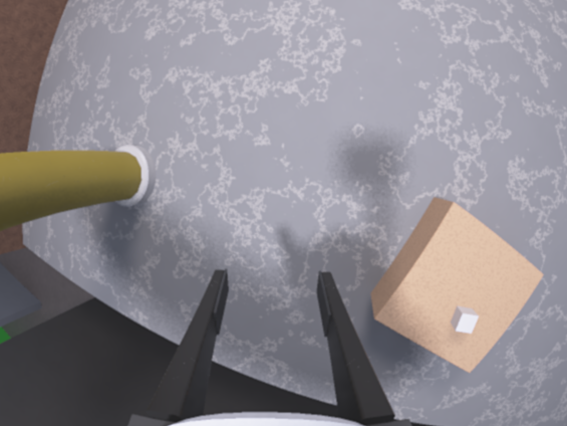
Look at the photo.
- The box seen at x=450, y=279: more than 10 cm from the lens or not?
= yes
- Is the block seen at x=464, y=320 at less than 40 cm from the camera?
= yes
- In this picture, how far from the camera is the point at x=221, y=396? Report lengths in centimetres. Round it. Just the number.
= 62
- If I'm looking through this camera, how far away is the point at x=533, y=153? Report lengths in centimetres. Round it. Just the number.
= 27
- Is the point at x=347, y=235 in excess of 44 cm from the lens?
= no
